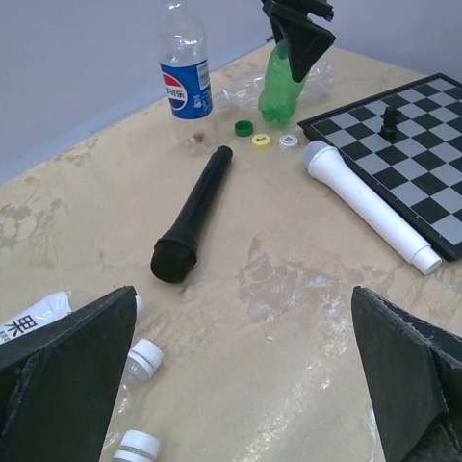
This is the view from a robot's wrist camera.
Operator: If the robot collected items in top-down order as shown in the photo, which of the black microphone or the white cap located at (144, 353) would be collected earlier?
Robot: The black microphone
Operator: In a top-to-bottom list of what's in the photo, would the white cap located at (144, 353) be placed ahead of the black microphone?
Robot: No
